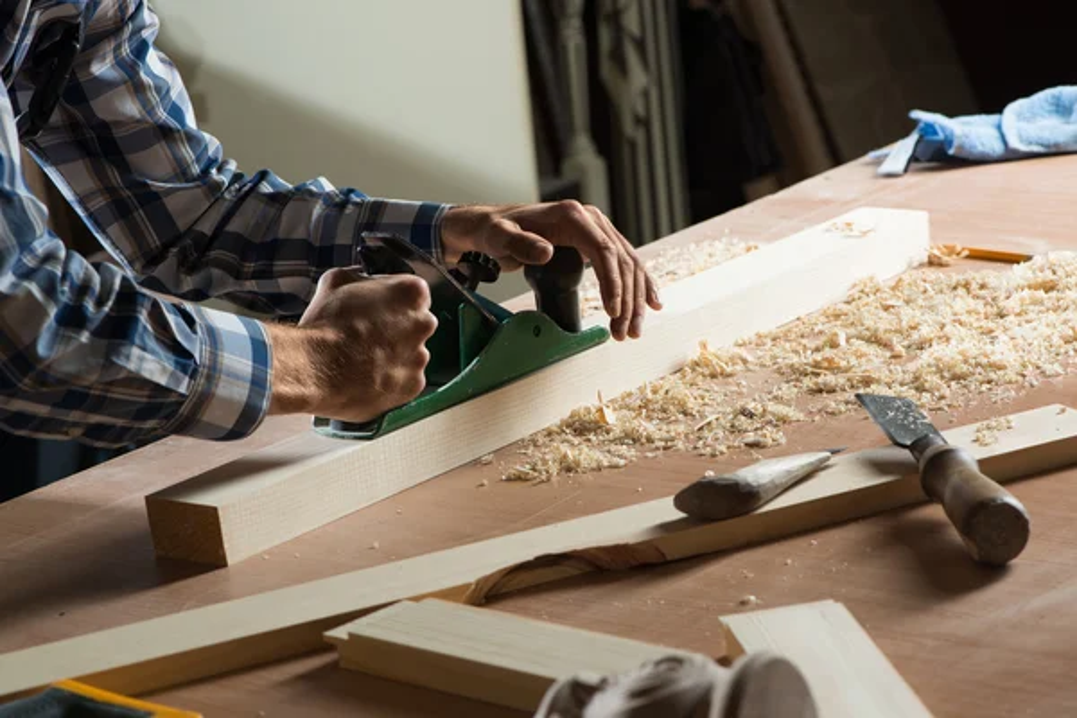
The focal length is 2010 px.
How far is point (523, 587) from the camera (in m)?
1.238
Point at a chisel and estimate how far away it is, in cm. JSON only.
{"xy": [955, 481], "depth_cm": 123.4}
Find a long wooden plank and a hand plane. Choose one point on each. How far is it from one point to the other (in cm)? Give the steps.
Long wooden plank: pixel (528, 402), depth ~ 149.2 cm
Hand plane: pixel (476, 327), depth ~ 146.9 cm
Gap across the image ~ 6.7 cm
Depth gap = 149.2 - 146.9 = 2.3 cm
Distance = sqrt(gap across the image**2 + depth gap**2) = sqrt(6.7**2 + 2.3**2) = 7.1 cm
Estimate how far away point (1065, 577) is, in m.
1.191
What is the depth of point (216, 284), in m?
1.634
